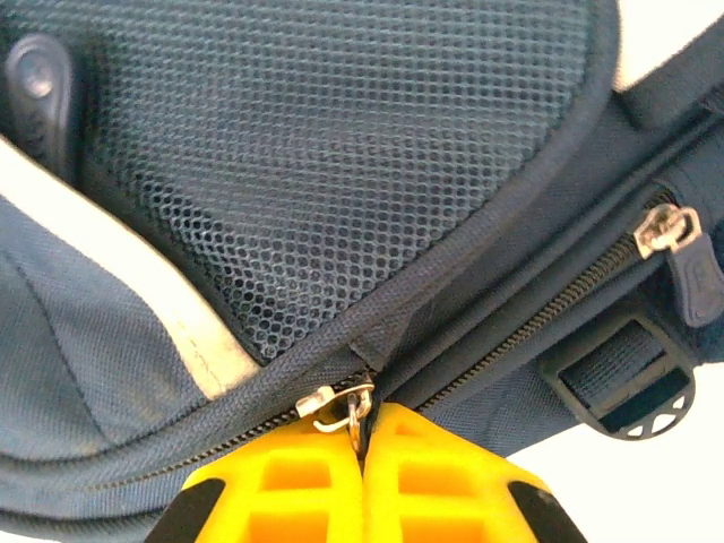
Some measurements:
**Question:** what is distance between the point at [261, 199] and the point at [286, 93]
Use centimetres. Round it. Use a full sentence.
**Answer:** The distance of the point at [261, 199] from the point at [286, 93] is about 2 cm.

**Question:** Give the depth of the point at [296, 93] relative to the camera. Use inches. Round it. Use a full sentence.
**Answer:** The z-distance from the camera to the point at [296, 93] is 3 in.

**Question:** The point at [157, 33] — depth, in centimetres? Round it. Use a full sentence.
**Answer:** The distance between the lens and the point at [157, 33] is 8 cm.

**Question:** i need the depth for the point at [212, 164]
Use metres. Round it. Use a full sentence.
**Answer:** The z-distance from the camera to the point at [212, 164] is 0.07 m.

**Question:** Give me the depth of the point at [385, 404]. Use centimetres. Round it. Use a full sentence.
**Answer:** The estimated depth of the point at [385, 404] from the camera is 9 cm.

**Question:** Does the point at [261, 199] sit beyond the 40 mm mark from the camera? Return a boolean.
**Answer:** true

